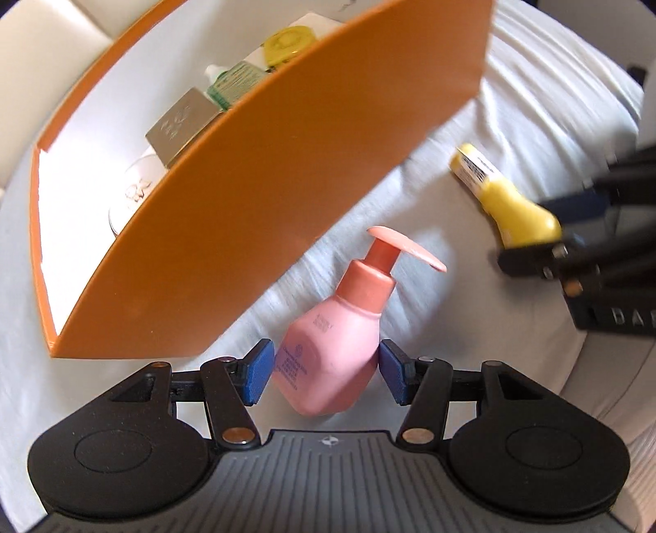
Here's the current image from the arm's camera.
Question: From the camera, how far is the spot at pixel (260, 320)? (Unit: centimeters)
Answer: 20.6 centimeters

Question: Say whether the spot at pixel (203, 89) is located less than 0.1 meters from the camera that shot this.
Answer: no

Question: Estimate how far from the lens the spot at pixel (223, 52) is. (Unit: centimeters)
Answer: 24.0 centimeters

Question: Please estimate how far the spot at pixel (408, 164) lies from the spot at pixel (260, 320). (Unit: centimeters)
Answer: 15.0 centimeters

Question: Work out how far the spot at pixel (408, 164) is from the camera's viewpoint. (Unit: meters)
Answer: 0.200 meters

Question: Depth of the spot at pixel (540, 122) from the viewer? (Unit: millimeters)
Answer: 180 millimeters

